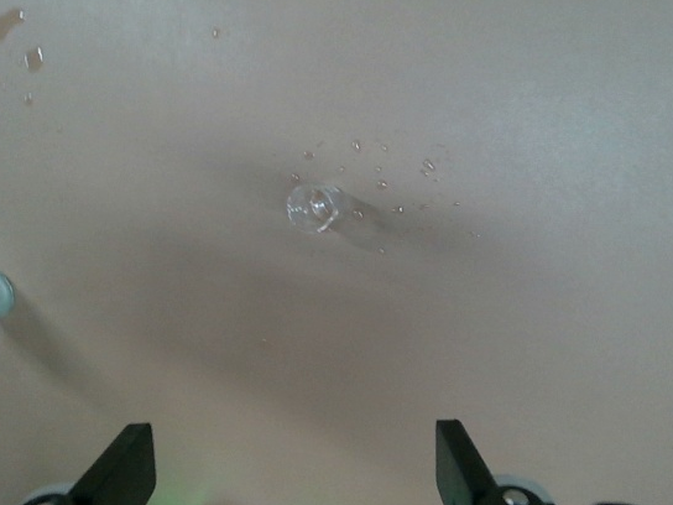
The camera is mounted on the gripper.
I wonder if pixel (348, 266) is further away from the camera than pixel (180, 388). (Y/N) Answer: N
Let me know the depth of pixel (583, 468). Answer: 52.2 cm, roughly.
If I'm looking through this camera, how far away is pixel (557, 384)? Answer: Looks like 51.4 cm.
Report the depth value at pixel (27, 447). Answer: It's roughly 77.0 cm from the lens.
Please estimate how far pixel (180, 388) lies from pixel (348, 266). Answer: That's roughly 30.4 cm.
